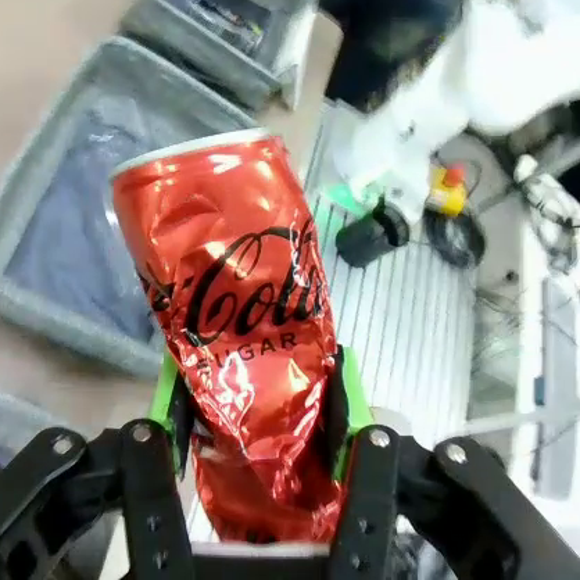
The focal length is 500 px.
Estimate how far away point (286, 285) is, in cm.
12.3
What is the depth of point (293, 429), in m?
0.125
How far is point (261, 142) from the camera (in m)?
0.123
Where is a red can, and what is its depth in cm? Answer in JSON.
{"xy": [217, 225], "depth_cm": 12.1}
